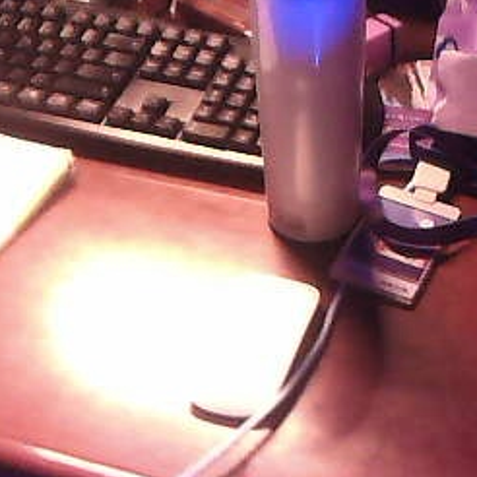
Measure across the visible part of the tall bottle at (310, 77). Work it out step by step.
Real size ≈ 6.1 cm
Endpoints: (258, 77), (361, 77)
Size in the image = 361 - 258 = 103 px
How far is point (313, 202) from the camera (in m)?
0.578
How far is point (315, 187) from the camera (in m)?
0.570
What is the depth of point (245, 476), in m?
0.462
